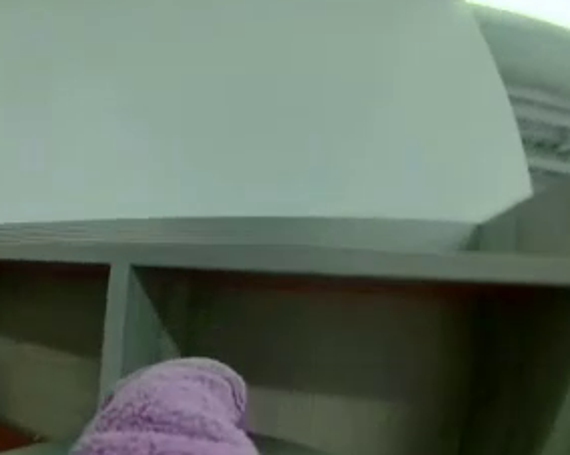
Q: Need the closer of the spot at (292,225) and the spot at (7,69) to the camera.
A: the spot at (292,225)
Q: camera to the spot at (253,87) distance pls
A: 33.9 cm
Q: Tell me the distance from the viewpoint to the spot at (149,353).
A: 16.3 cm
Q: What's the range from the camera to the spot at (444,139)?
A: 31.7 cm
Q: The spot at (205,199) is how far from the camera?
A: 30.3 cm
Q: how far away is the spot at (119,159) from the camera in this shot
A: 31.9 cm
